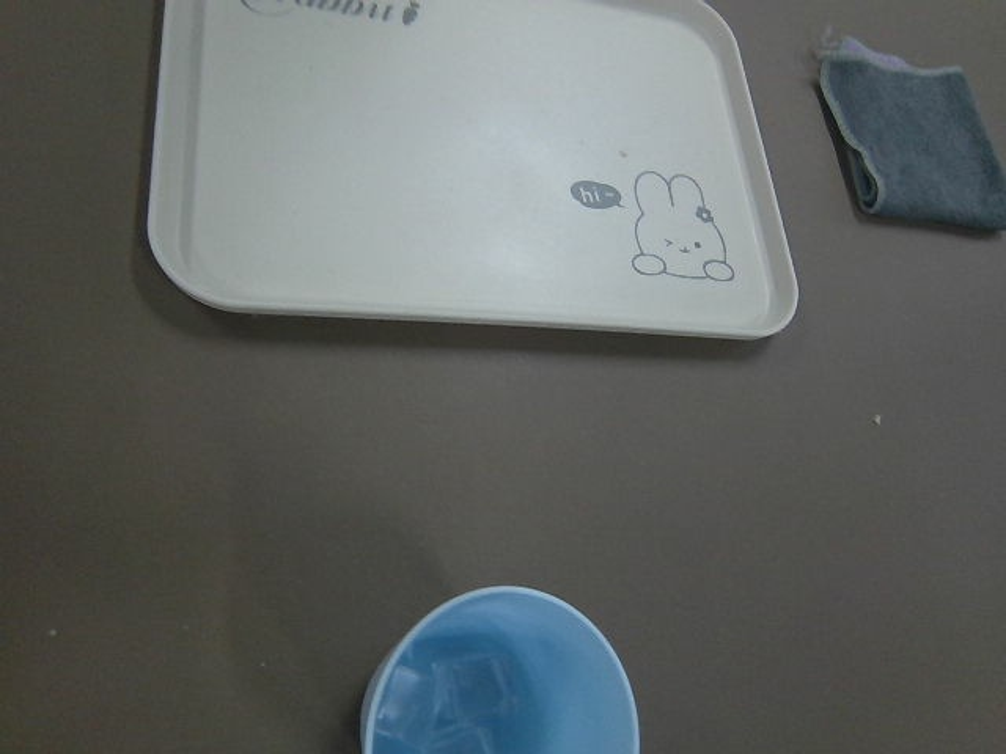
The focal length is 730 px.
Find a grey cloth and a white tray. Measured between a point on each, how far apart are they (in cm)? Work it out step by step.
Grey cloth: at (928, 142), depth ≈ 47.9 cm
White tray: at (458, 157), depth ≈ 37.5 cm
Difference across the image ≈ 30.5 cm
Depth difference = 47.9 - 37.5 = 10.4 cm
Total distance = √(difference across the image² + depth difference²) = √(30.5² + 10.4²) = 32.2 cm
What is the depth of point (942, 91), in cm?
50.6
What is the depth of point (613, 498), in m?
0.339
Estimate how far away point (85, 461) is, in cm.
28.0
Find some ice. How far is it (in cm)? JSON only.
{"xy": [464, 695], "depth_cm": 28.4}
